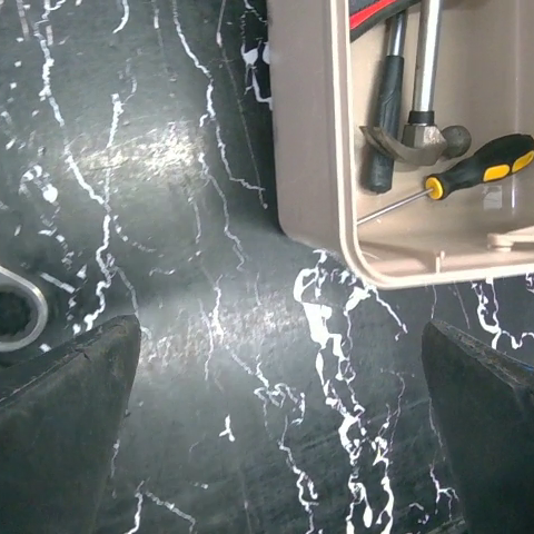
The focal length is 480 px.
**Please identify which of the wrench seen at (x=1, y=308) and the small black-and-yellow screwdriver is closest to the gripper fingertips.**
the wrench

